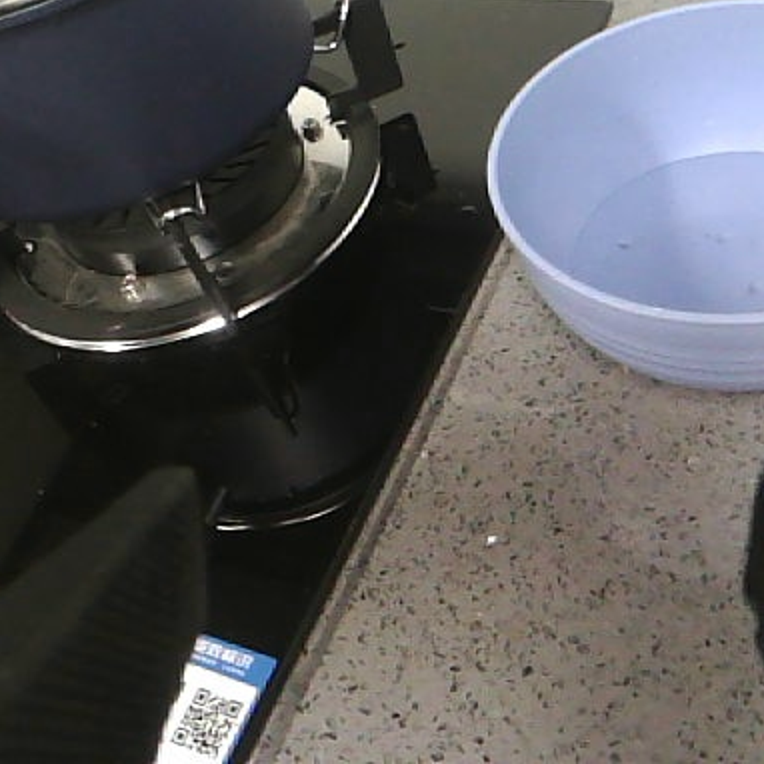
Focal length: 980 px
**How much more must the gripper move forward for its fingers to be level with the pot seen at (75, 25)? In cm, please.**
Around 20.5 cm to go.

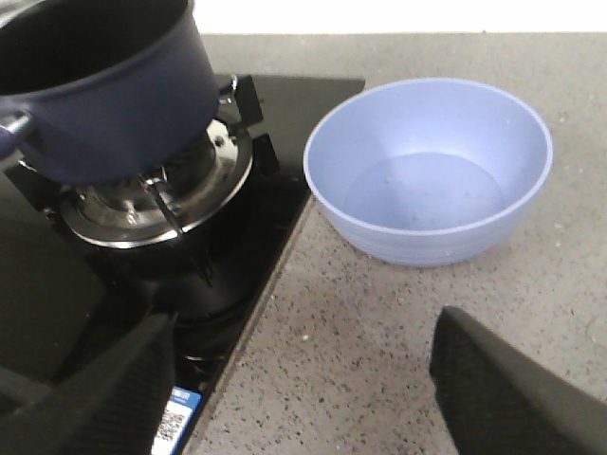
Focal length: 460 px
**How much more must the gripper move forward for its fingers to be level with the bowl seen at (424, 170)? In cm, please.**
Around 25.2 cm to go.

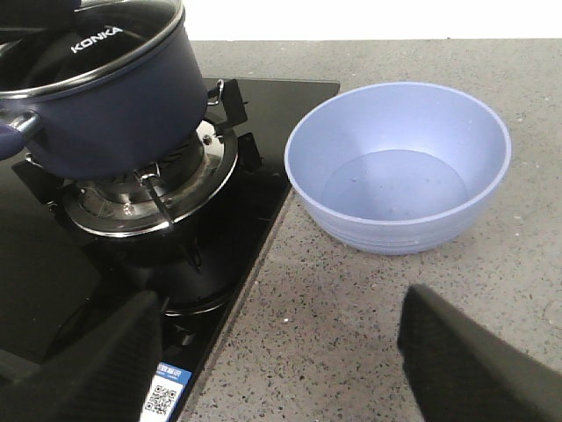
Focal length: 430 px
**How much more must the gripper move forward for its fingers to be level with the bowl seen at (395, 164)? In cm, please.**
Around 25.5 cm to go.

